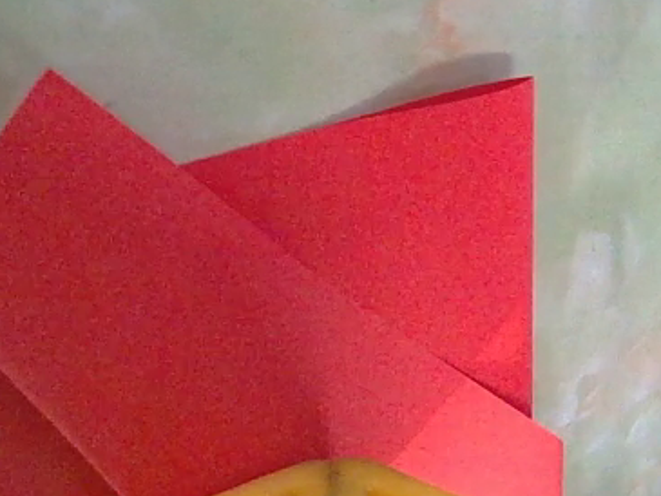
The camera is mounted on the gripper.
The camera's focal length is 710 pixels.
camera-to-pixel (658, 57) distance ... 12.4 centimeters
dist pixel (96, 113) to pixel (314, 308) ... 3.4 centimeters
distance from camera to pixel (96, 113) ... 6.3 centimeters
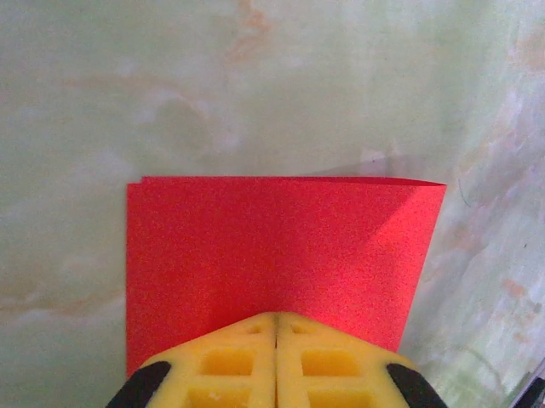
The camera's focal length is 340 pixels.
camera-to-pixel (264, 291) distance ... 8.8 centimeters
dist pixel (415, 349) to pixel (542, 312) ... 24.6 centimeters
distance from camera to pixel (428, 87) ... 11.0 centimeters
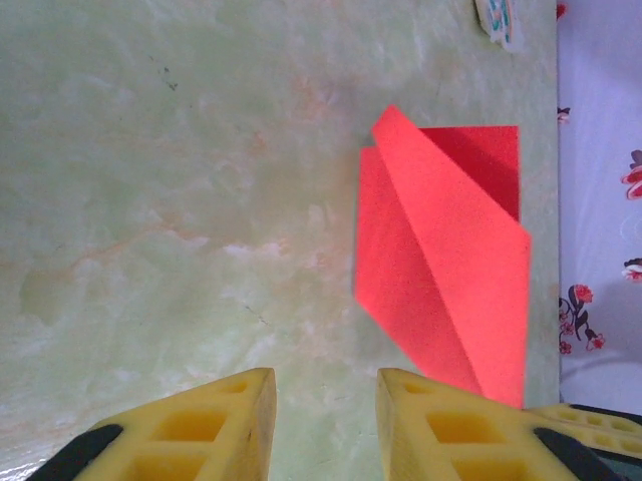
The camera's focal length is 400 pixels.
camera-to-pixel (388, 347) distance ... 29.1 centimeters
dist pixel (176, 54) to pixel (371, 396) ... 24.0 centimeters
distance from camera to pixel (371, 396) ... 27.6 centimeters
